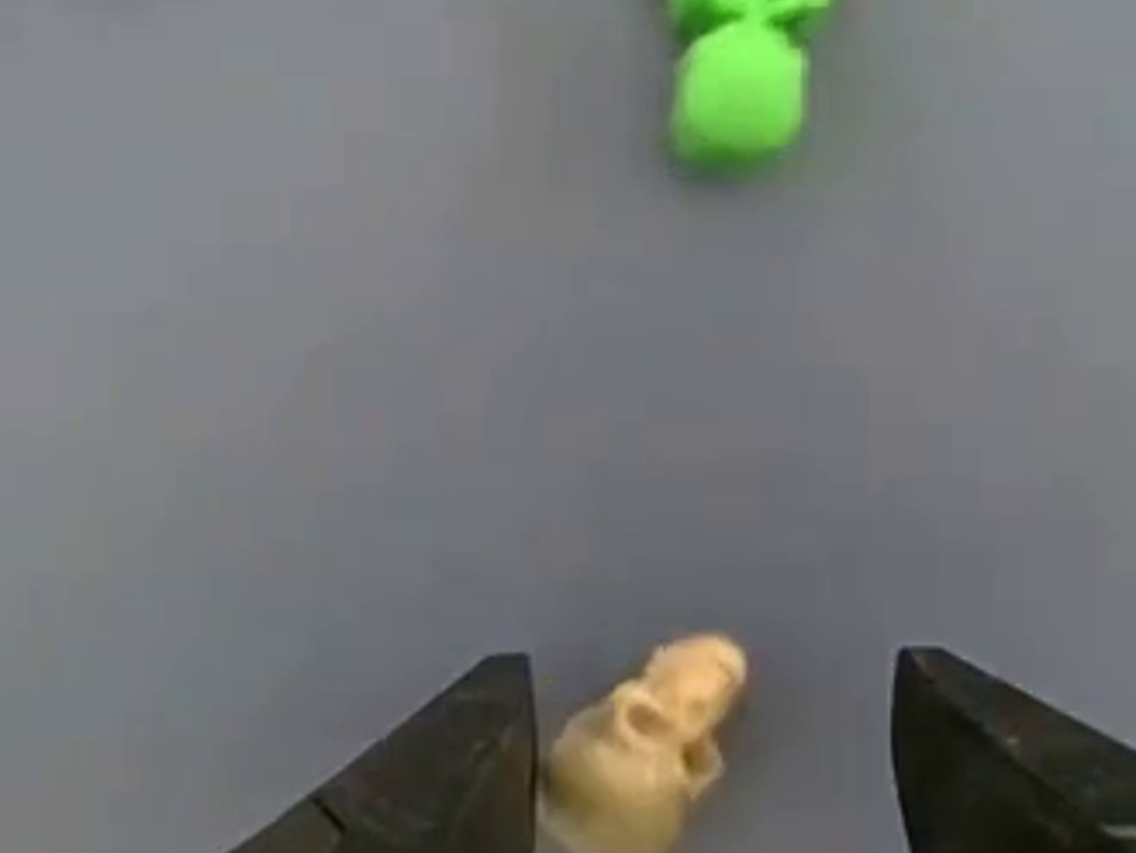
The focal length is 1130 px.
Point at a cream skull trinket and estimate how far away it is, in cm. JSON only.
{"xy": [643, 751], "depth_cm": 10.7}
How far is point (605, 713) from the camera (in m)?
0.109
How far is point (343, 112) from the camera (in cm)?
10.7
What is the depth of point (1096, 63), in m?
0.111
